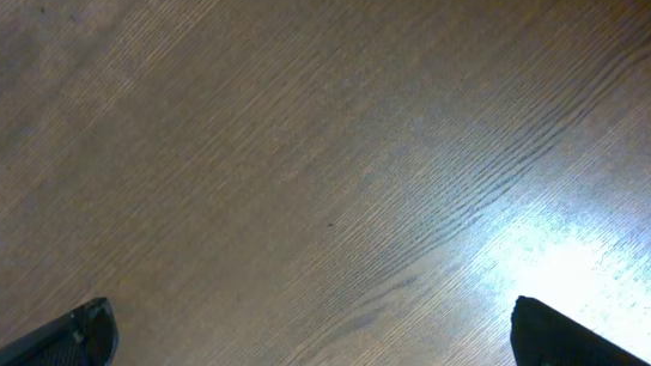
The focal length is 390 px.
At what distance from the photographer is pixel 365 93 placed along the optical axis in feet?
1.038

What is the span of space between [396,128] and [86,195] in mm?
258

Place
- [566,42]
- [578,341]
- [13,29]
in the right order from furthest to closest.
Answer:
1. [566,42]
2. [13,29]
3. [578,341]

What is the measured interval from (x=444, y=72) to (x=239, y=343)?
282 mm

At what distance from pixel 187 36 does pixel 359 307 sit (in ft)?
0.863

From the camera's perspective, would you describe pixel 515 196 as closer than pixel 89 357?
No

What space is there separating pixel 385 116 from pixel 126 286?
0.255 m

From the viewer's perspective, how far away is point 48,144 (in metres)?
0.298

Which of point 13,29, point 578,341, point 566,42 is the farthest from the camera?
point 566,42

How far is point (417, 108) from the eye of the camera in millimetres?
321

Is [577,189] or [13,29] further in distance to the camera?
[577,189]

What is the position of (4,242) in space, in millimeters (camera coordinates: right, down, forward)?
(-263, 49, 301)

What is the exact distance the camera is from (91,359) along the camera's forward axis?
8.2cm

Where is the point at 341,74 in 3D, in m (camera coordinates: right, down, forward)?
(0.013, -0.088, 0.314)

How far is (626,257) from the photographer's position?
34.8 centimetres

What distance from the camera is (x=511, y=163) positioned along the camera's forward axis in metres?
0.331

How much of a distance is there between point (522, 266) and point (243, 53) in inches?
11.54

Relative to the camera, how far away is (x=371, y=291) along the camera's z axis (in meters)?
0.330

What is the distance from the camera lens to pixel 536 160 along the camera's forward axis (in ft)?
1.093

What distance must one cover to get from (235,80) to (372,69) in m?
0.111

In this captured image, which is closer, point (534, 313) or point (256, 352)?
point (534, 313)

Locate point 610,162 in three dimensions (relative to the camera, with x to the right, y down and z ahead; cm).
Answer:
(24.1, -1.8, 33.9)

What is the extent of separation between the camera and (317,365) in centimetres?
33.1
